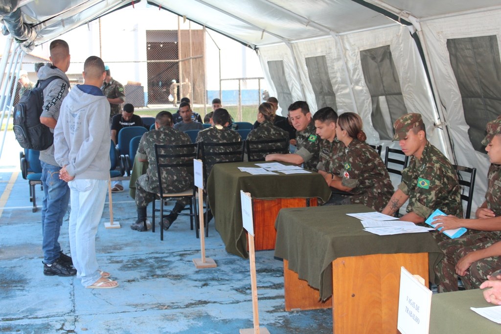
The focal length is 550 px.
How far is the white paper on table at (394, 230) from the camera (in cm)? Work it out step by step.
Edges: (366, 231), (433, 229)
Physical size ≈ 35.6 cm
Size in the image = √((433 - 366)² + (231 - 229)²) = 67 px
Depth = focal length × physical size / size in the image = 550 × 35.6 / 67 = 292.2 cm
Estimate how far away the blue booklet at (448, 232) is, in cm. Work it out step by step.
Edges: (430, 215), (461, 236)
Physical size ≈ 23.2 cm
Size in the image = √((461 - 430)² + (236 - 215)²) = 37 px
Depth = focal length × physical size / size in the image = 550 × 23.2 / 37 = 344.9 cm
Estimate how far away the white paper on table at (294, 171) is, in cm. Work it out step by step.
Edges: (279, 172), (308, 170)
Physical size ≈ 25.8 cm
Size in the image = √((308 - 279)² + (172 - 170)²) = 29 px
Depth = focal length × physical size / size in the image = 550 × 25.8 / 29 = 489.3 cm
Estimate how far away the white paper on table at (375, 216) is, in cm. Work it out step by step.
Edges: (347, 215), (398, 218)
Physical size ≈ 29.6 cm
Size in the image = √((398 - 347)² + (218 - 215)²) = 51 px
Depth = focal length × physical size / size in the image = 550 × 29.6 / 51 = 319.2 cm
